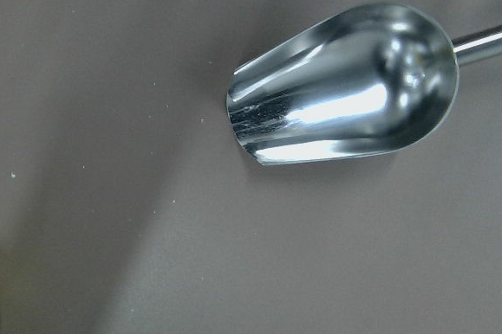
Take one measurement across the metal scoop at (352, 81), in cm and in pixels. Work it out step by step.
True size ≈ 15.1 cm
Edges: (228, 94), (458, 71)
Size in pixels = sqrt((458 - 228)^2 + (94 - 71)^2) = 231 px
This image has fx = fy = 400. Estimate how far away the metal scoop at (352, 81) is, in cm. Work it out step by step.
Distance = focal length * true size / size in pixels = 400 * 15.1 / 231 = 26.1 cm
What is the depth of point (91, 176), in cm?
29.5
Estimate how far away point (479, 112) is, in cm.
29.7
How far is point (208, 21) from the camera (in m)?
0.293
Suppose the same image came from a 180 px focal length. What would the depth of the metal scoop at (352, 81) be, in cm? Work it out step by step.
Distance = focal length * true size / size in pixels = 180 * 15.1 / 231 = 11.8 cm
